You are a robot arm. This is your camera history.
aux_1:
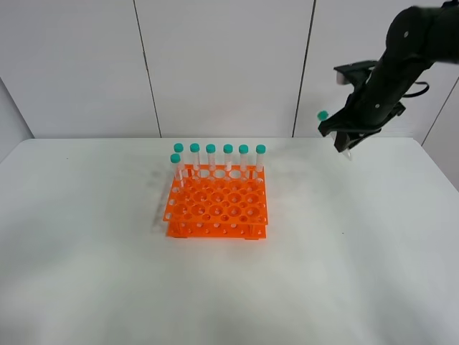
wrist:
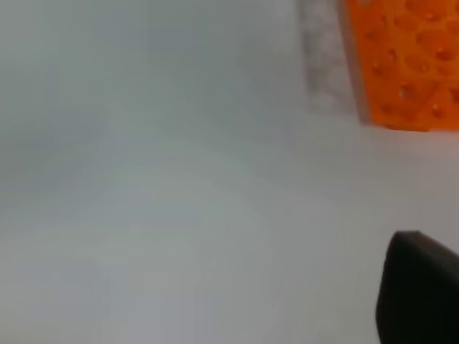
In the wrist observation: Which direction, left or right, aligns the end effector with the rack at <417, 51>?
Right.

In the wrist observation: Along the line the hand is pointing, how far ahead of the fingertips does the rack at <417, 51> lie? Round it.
0.31 m.

